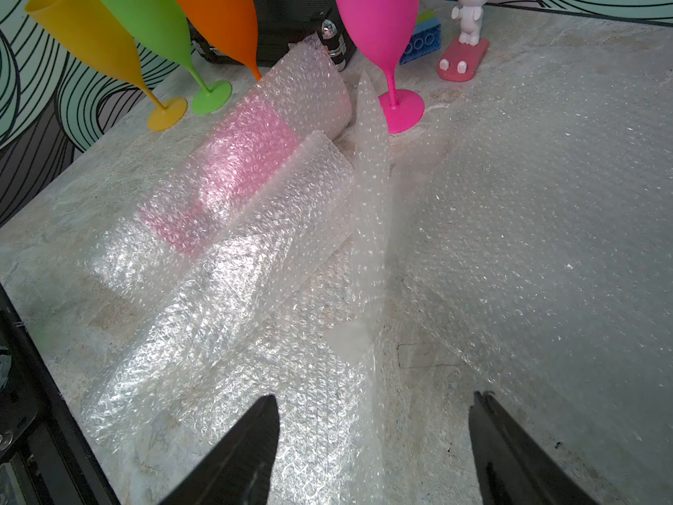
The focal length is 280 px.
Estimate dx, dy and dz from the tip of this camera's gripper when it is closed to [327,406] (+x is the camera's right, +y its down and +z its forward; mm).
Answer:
(-17, 71, 147)

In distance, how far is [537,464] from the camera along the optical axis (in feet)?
0.198

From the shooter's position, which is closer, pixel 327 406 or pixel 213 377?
pixel 327 406

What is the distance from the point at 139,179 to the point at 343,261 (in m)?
0.369

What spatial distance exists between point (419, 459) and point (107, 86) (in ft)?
2.498

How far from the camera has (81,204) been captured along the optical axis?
479mm

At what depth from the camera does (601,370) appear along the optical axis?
192 millimetres

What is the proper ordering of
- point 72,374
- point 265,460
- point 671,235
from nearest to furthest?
point 265,460, point 671,235, point 72,374

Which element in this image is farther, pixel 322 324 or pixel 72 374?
pixel 72 374

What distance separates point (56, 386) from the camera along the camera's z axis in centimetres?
33.6

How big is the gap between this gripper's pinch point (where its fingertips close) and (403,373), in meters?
0.153

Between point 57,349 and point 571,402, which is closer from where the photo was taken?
point 571,402

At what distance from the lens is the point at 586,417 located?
184 millimetres

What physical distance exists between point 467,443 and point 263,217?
9.61 inches

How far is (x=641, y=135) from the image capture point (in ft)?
0.836

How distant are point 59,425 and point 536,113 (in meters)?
0.591

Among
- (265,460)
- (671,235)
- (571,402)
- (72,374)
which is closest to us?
(265,460)

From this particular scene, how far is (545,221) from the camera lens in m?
0.247

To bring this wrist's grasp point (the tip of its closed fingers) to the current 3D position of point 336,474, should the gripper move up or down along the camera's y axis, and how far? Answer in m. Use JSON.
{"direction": "down", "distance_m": 0.109}

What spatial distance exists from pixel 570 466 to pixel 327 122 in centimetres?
36.3

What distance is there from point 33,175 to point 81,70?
0.634 ft

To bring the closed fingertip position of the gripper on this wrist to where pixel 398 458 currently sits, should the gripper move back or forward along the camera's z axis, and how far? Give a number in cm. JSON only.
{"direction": "forward", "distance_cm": 11.7}

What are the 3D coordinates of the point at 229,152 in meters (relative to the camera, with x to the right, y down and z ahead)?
(-0.110, -0.097, 0.306)

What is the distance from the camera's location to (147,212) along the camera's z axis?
0.958 feet

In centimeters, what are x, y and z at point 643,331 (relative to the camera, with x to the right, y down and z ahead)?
(23.4, 5.6, 19.2)

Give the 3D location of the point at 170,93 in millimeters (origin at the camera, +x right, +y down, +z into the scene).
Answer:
(-307, -278, 563)

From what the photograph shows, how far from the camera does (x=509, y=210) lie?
26.1 centimetres
